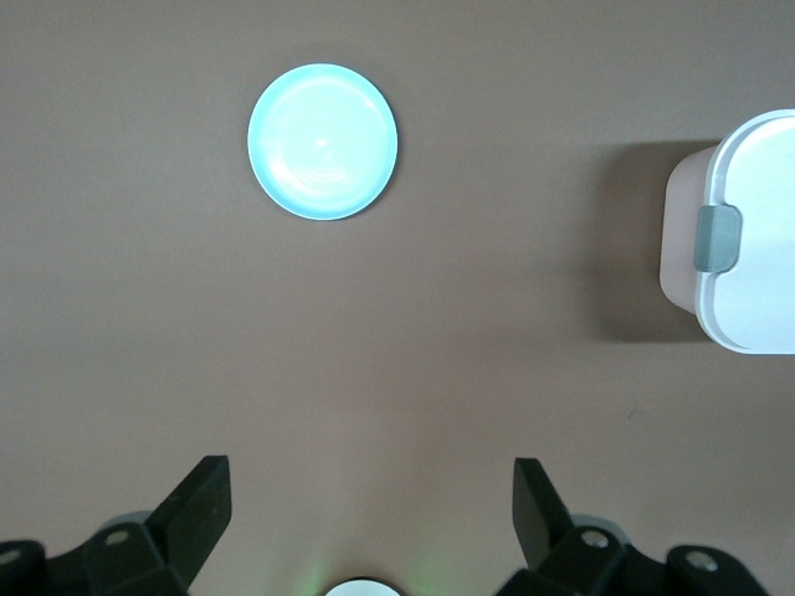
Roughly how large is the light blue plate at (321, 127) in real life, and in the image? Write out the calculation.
Physical size: about 18.4 cm
Edges: (322, 65), (322, 219)
Apparent size = 219 - 65 = 154 px
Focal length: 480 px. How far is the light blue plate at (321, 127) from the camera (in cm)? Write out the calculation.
Depth = focal length * physical size / apparent size = 480 * 18.4 / 154 = 57.4 cm
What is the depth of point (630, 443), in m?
0.671
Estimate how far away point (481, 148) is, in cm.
60.2
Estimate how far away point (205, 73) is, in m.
0.596
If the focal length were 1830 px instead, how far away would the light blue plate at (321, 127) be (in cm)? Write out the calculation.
Depth = focal length * physical size / apparent size = 1830 * 18.4 / 154 = 218.6 cm
